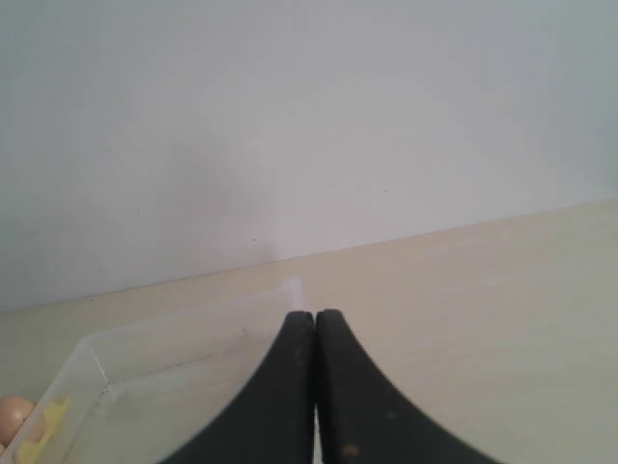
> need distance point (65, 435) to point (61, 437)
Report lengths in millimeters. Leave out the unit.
5
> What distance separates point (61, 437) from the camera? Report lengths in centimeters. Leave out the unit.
43.6
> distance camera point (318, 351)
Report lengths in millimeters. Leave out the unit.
98
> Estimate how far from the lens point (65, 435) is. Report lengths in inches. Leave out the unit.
17.3
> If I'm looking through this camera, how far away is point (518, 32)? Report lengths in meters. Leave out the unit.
0.605
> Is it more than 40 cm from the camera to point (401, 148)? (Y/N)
Y.
